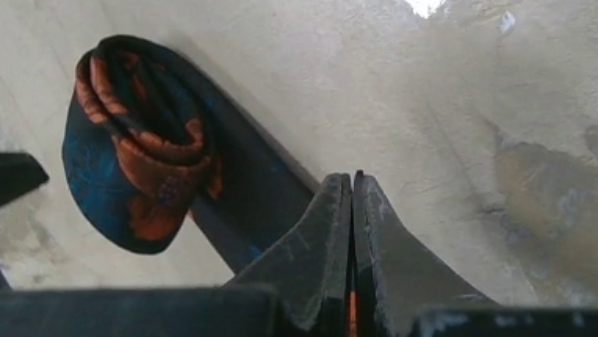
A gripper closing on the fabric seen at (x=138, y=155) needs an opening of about 0.051 m.
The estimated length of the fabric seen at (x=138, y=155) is 0.075 m.
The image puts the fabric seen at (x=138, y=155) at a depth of 0.188 m.
